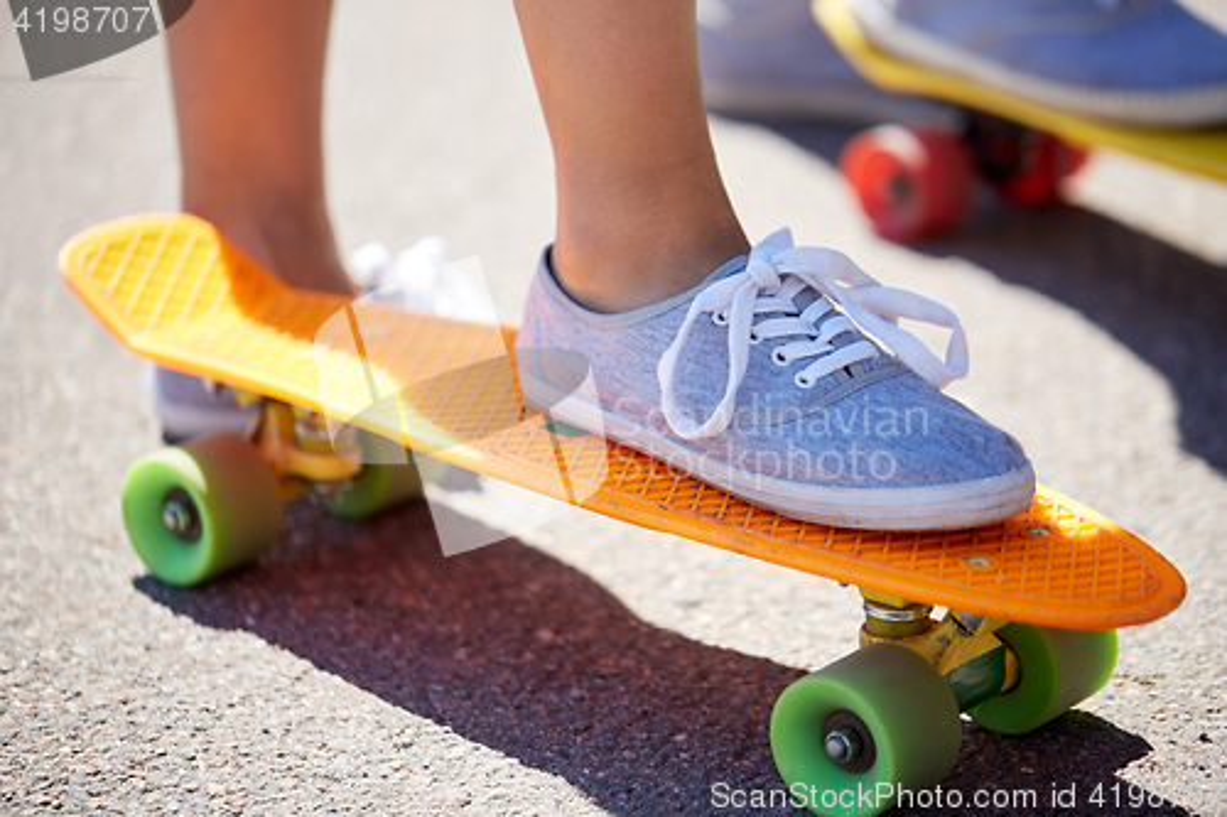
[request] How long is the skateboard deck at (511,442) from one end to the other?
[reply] 21.5 inches
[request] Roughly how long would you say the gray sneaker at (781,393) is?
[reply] 8.7 inches
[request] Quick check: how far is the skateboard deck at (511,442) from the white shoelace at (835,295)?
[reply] 6.3 inches
